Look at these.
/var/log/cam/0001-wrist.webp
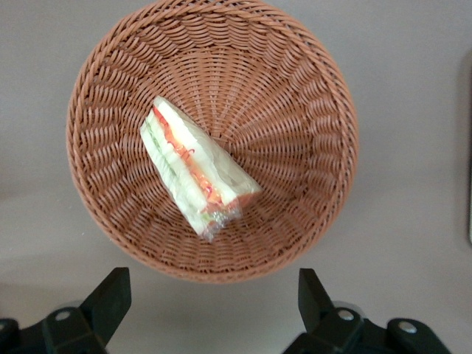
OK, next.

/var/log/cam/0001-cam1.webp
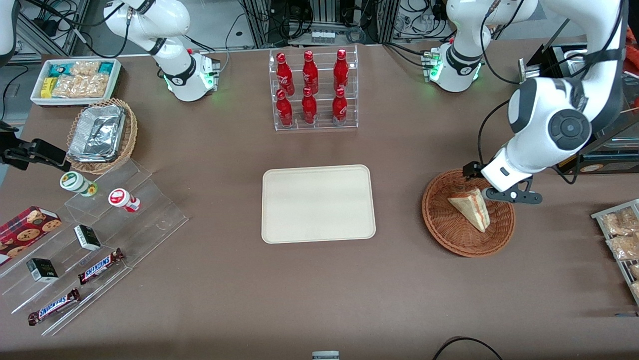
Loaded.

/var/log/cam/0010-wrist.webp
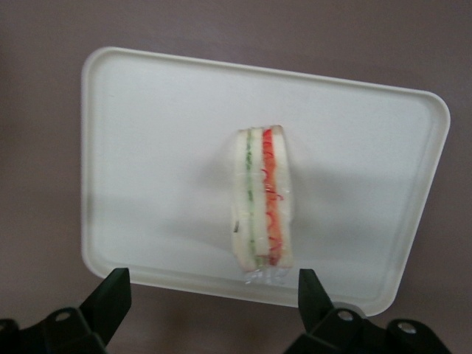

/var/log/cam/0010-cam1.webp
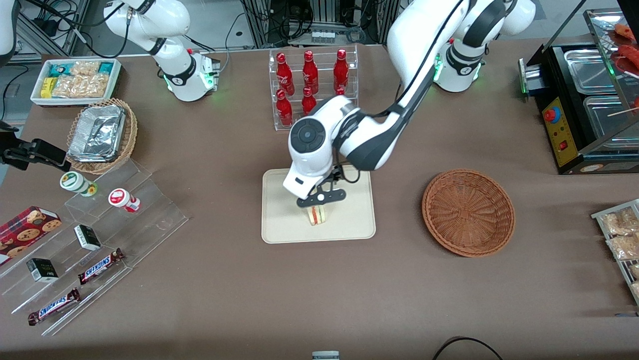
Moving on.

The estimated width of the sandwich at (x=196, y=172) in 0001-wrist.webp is 6 cm.
